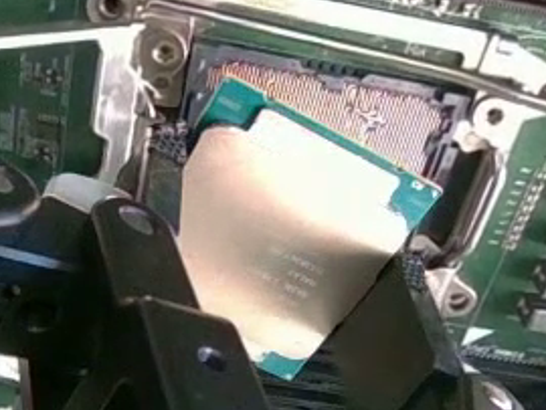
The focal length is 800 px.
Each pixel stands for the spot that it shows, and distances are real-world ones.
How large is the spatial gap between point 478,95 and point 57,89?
8.9cm

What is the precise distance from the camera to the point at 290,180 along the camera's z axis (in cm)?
14.4

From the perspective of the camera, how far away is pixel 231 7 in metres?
0.164

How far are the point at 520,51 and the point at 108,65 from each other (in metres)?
0.084

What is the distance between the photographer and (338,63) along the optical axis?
0.171m

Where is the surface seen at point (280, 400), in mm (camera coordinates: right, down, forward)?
(2, 54, 216)

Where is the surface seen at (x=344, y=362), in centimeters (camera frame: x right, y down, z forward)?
(1.4, 3.0, 15.2)

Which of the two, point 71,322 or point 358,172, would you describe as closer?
point 71,322

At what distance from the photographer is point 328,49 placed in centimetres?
17.0

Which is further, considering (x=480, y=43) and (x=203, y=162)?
(x=480, y=43)

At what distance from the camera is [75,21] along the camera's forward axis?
0.164 meters

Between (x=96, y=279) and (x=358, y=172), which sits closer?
(x=96, y=279)

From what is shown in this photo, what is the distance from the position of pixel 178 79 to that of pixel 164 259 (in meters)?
0.069

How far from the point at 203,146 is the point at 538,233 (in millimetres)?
95

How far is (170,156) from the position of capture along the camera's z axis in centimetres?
13.9

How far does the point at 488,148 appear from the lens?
0.593 feet

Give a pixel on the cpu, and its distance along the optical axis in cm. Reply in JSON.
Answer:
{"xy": [314, 233], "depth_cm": 14.9}

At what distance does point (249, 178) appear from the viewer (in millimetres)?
142
